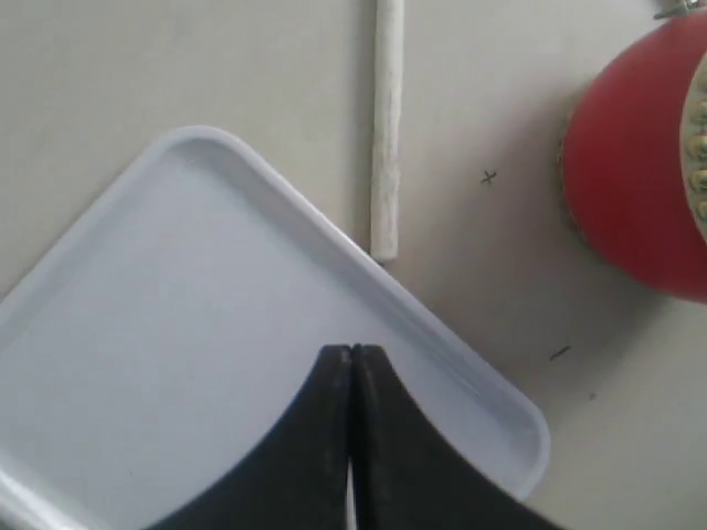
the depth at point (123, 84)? about 10.4 inches
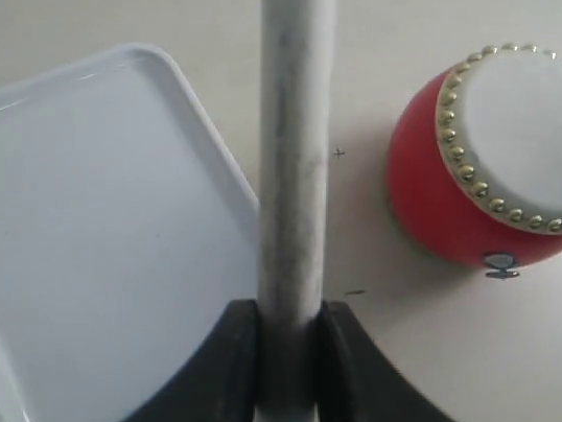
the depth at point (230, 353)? about 3.6 inches
